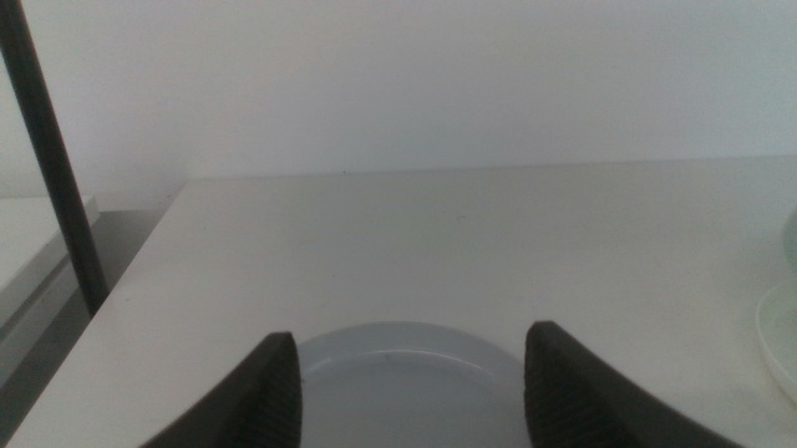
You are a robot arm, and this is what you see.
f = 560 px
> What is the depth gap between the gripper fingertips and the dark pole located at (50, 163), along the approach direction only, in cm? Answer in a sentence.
For the fingertips to be even with the dark pole located at (50, 163), the arm must advance 28.5 centimetres.
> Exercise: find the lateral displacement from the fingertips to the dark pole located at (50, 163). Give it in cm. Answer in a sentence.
The sideways correction needed to align the end effector with the dark pole located at (50, 163) is 24.6 centimetres left.
